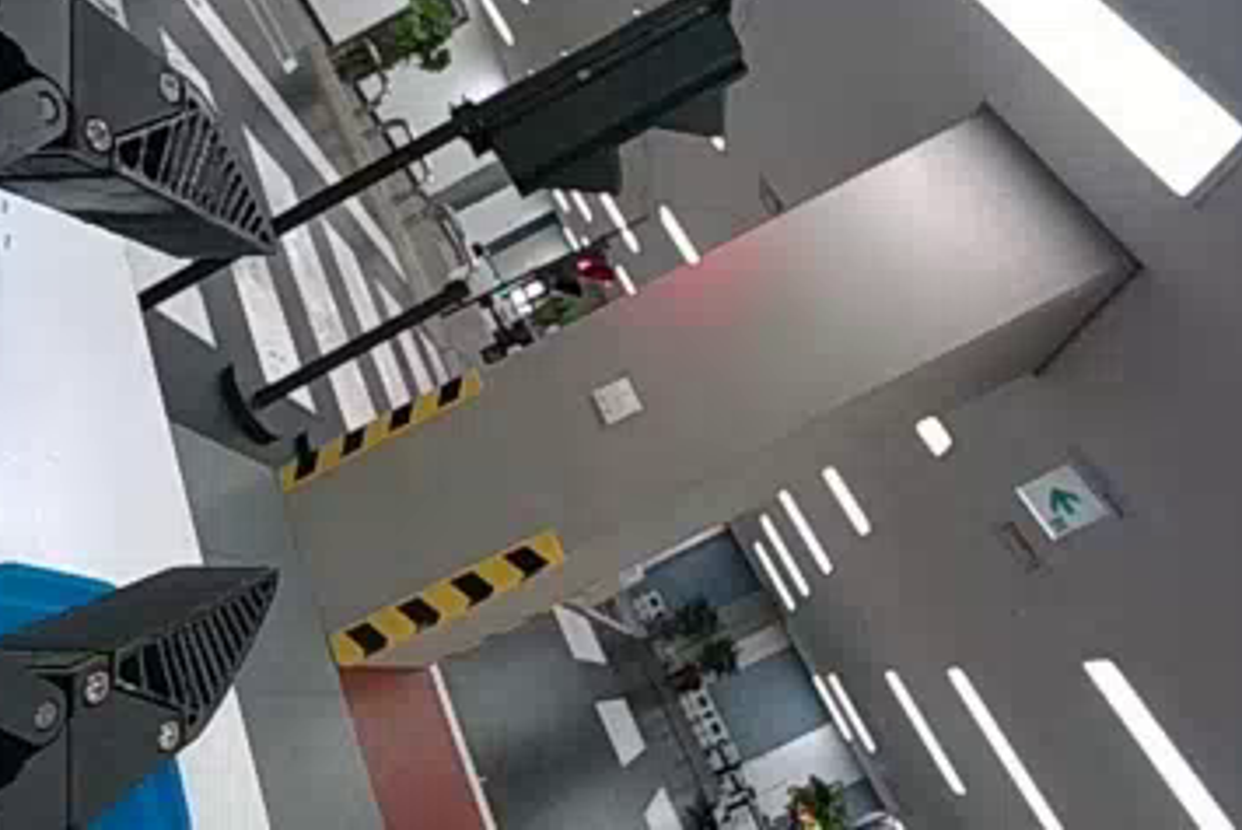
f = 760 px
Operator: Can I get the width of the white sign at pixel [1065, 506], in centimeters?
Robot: About 22.7 cm.
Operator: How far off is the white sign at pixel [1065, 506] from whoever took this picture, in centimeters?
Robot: About 286.8 cm.
